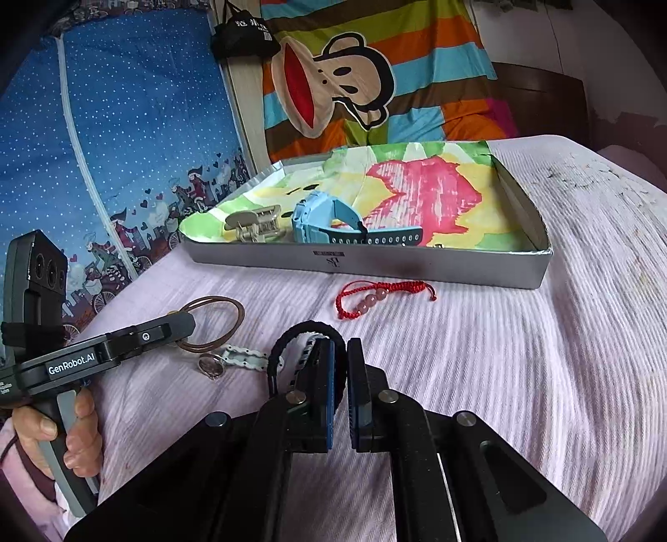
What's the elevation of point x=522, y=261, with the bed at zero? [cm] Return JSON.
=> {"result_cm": 2.0}
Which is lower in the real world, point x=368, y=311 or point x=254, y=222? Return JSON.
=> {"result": "point x=368, y=311"}
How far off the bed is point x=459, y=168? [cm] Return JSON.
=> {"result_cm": 1.7}
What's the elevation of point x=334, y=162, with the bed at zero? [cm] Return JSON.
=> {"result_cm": 2.4}
